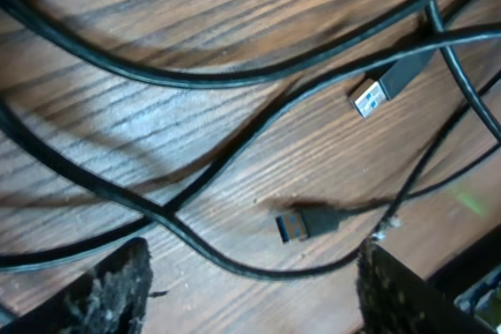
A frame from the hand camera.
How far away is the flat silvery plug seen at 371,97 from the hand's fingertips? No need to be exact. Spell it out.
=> Eight centimetres
